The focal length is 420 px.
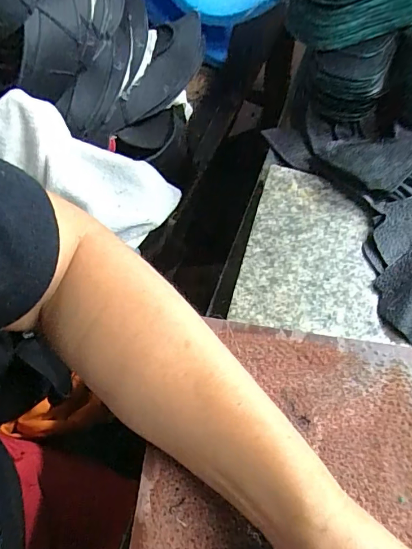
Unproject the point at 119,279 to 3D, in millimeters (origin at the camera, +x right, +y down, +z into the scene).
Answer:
(-50, 5, 243)

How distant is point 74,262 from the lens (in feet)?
0.809

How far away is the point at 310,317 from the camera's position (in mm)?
336

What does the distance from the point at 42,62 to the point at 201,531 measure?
619 mm

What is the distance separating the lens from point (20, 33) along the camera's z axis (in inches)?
22.28

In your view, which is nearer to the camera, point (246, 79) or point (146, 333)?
point (146, 333)

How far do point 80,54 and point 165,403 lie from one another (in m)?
0.600

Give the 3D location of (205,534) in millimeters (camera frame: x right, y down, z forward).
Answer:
(0, 150, 219)

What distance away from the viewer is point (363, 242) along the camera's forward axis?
0.387 metres

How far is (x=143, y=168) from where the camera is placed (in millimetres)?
561

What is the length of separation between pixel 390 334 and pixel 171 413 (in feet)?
0.665

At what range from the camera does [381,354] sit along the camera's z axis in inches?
11.68

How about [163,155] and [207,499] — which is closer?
[207,499]

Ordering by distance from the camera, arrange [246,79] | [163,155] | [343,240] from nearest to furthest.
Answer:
[343,240] < [163,155] < [246,79]

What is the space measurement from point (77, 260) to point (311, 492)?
0.177 m

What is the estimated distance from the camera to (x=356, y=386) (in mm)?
282

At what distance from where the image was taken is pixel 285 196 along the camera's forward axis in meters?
0.407

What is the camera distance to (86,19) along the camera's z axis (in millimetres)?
647

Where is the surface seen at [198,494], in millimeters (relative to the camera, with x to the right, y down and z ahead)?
(-4, 132, 232)

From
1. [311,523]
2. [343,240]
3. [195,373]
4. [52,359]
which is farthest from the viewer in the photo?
[52,359]

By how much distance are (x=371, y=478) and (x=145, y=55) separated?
29.03 inches

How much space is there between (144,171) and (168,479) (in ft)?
1.360

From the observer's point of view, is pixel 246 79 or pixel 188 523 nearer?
pixel 188 523
